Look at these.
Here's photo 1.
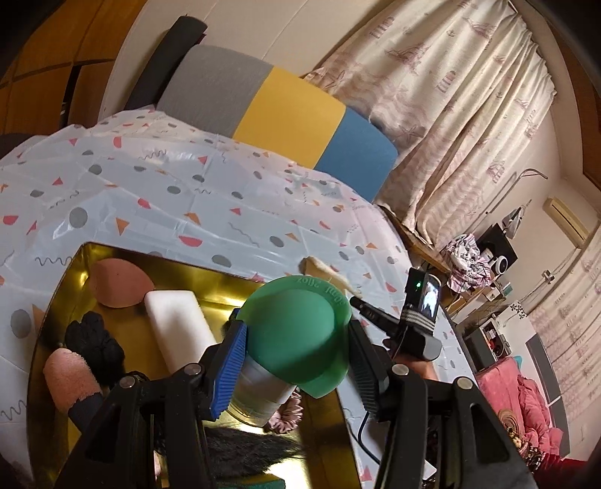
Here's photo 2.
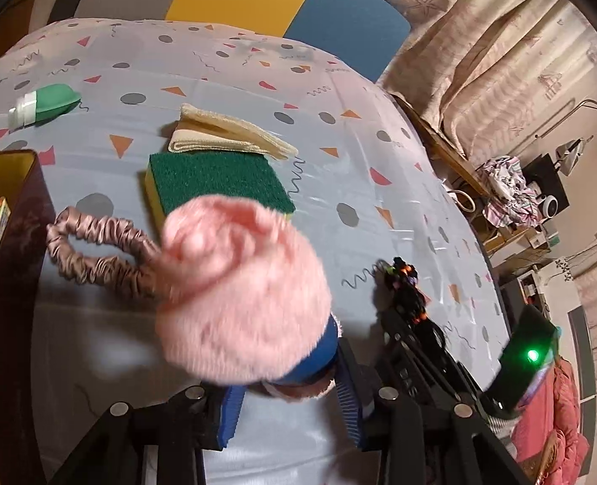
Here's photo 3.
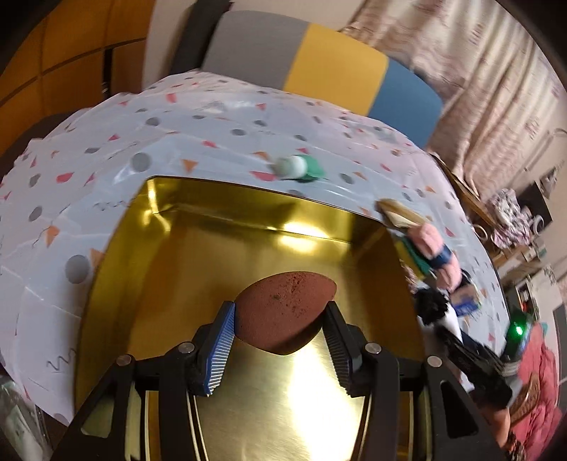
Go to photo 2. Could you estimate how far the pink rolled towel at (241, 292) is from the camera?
0.059 m
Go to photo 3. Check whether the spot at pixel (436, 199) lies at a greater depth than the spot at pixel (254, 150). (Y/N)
Y
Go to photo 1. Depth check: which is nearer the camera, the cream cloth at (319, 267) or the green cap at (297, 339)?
The green cap
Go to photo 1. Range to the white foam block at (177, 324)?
0.195 m
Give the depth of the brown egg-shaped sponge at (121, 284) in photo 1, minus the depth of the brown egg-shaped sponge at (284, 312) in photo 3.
0.058 m
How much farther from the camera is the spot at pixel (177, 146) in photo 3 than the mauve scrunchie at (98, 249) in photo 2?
0.155 m
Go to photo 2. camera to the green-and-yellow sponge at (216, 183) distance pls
0.171 m
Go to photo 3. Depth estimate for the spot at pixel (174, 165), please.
0.261 m
